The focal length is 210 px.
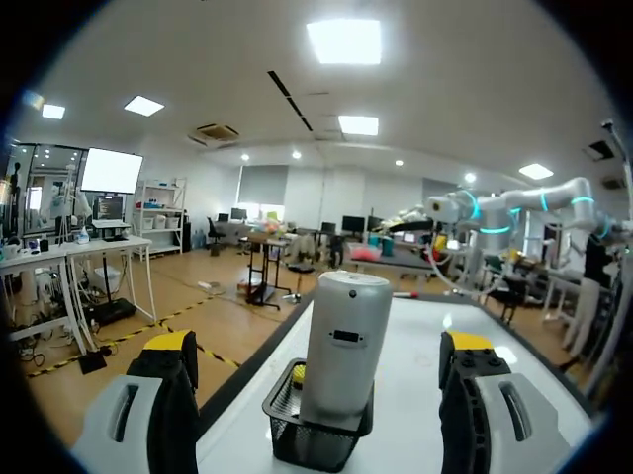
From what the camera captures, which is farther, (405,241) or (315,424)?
(405,241)

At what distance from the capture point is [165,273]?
2598 millimetres

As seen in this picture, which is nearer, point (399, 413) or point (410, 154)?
point (399, 413)

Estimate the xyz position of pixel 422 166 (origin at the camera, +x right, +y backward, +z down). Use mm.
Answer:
(2276, -4093, -1760)

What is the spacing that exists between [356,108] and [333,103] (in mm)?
330

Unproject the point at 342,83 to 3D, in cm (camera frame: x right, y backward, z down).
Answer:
(24.4, -189.1, -186.7)

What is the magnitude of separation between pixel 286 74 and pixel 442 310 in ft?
8.371

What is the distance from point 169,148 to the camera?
340.0cm

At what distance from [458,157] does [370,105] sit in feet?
7.275

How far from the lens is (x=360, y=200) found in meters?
4.866

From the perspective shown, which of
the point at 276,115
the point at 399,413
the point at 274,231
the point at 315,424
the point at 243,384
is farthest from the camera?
the point at 276,115

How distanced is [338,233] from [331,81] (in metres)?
3.487

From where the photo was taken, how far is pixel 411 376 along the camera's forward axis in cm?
27.7

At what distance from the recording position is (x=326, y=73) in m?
1.728

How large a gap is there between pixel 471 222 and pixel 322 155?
4400mm

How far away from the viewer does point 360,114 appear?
2.595 meters

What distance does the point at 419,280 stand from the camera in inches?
60.49

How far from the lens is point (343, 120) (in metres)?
2.838

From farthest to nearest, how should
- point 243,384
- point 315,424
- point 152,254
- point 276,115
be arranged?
point 152,254 > point 276,115 > point 243,384 > point 315,424

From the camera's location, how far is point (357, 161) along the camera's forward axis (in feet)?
15.031

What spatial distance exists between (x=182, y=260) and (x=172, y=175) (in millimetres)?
2007

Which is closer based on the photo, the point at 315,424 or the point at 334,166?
the point at 315,424

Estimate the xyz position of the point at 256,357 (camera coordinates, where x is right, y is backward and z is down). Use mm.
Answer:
(-110, -306, 193)
